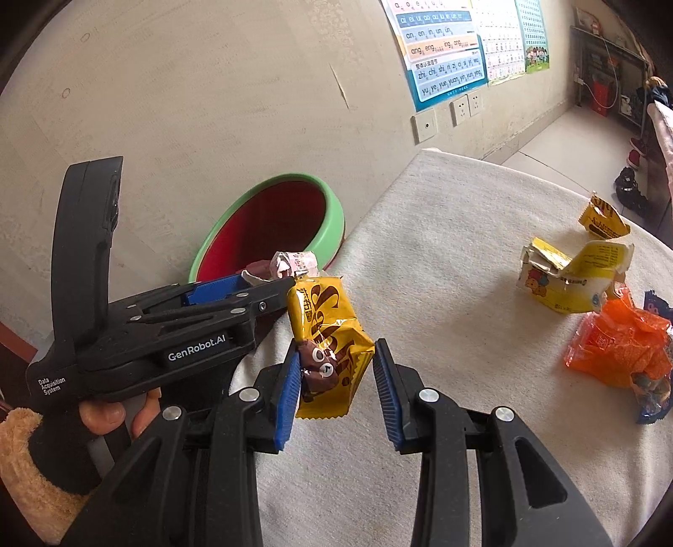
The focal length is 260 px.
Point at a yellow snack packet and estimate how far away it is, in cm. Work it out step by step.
Position in the image: (335, 348)
Endpoints: (298, 348), (373, 342)
Size in pixels = √((373 - 298)² + (348 - 342)²) = 75 px
Physical size ≈ 3.2 cm
Depth = focal length · physical size / size in pixels = 260 · 3.2 / 75 = 11.1 cm
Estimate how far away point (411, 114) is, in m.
0.552
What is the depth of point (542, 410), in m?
0.137
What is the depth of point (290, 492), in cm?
17.0
